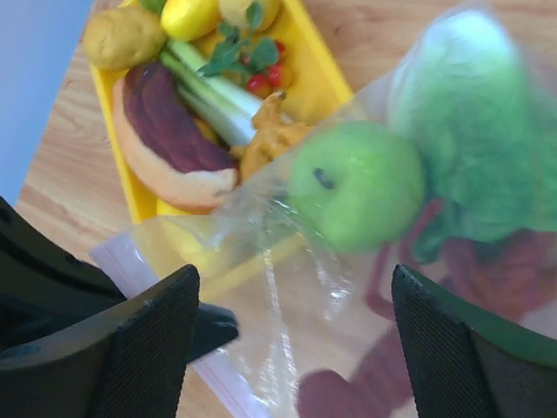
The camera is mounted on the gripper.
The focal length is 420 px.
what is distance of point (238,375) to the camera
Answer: approx. 21.0cm
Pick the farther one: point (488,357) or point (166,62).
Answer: point (166,62)
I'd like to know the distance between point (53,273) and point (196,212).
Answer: approx. 20.3cm
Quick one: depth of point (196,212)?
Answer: approx. 36.6cm
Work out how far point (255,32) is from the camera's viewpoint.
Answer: approx. 44.7cm
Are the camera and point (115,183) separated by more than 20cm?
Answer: yes
